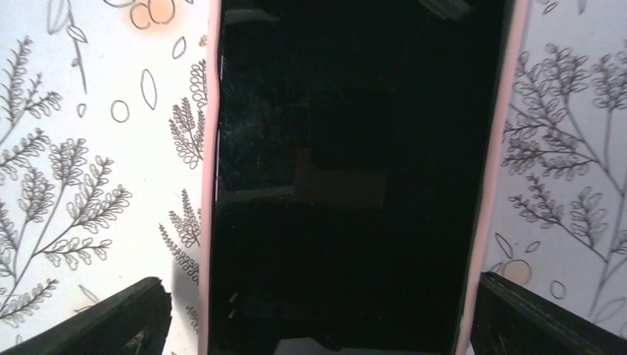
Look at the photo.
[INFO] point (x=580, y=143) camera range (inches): 3.5
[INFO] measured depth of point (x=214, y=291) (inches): 3.9
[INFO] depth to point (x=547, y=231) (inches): 3.7
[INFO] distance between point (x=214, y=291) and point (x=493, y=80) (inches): 4.1
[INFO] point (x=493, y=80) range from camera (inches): 3.4
